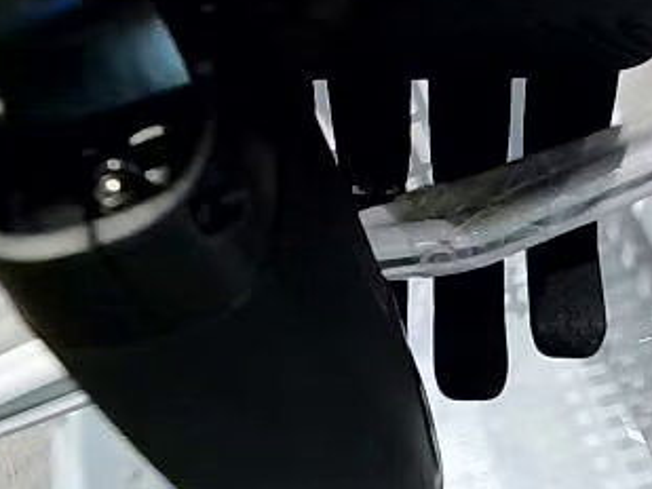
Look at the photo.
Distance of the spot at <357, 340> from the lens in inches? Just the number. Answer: 2.7
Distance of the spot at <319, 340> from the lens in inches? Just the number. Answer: 2.6
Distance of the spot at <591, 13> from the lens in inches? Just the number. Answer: 2.2
